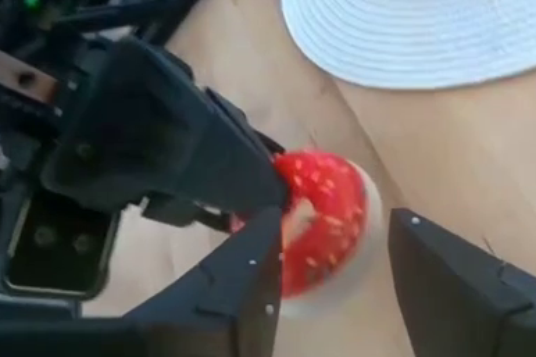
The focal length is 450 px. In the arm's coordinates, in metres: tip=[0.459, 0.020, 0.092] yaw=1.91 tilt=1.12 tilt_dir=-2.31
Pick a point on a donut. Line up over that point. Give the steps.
Donut: at (324, 228)
Spot straight below the gripper: (511, 299)
Offset right in the image: about -0.015 m
Offset up in the image: about 0.008 m
Image right, in the arm's axes = (cos(yaw), sin(yaw)) = (cos(1.91), sin(1.91)) = (-0.333, 0.943)
Image up, in the arm's axes = (-sin(yaw), cos(yaw)) = (-0.943, -0.333)
Move = offset right * image right + offset up * image up = -0.015 * (-0.333, 0.943) + 0.008 * (-0.943, -0.333) = (-0.003, -0.017) m
Goal = tip + move = (0.459, 0.020) + (-0.003, -0.017) = (0.456, 0.003) m
Distance to move = sqrt((-0.003)^2 + (-0.017)^2) = 0.017 m
Already lined up (within 0.02 m)? 0.017 < 0.02, so yes
